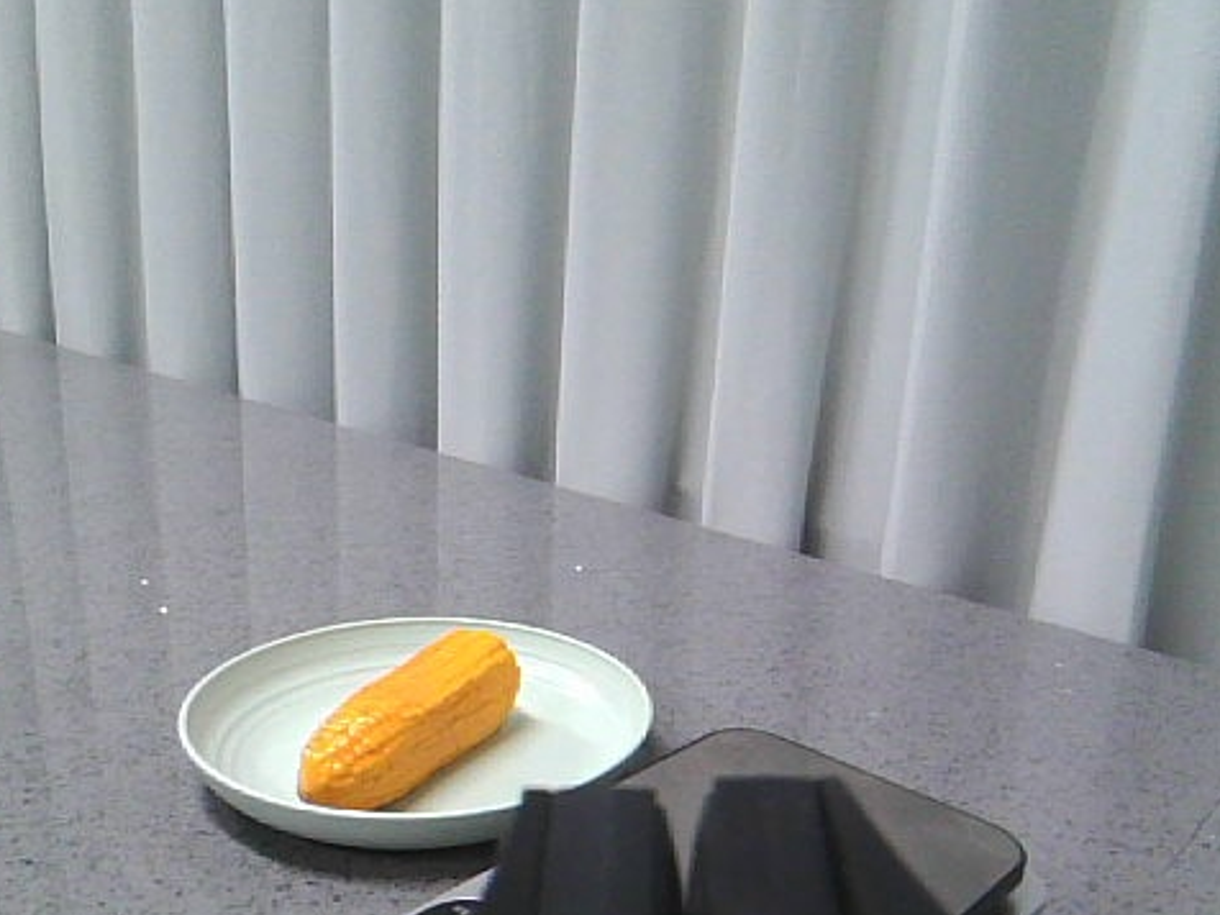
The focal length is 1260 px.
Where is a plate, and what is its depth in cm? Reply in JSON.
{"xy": [585, 711], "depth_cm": 58.9}
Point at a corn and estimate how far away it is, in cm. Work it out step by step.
Position in the image: (442, 703)
Edges: (376, 680), (439, 770)
Span in the image = sqrt((439 - 376)^2 + (770 - 680)^2) = 110 px
Physical span: about 4.6 cm
Depth = focal length * physical span / span in the image = 1260 * 4.6 / 110 = 52.7 cm
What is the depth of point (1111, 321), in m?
0.739
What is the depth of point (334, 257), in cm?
107.0
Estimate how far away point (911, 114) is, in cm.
79.2
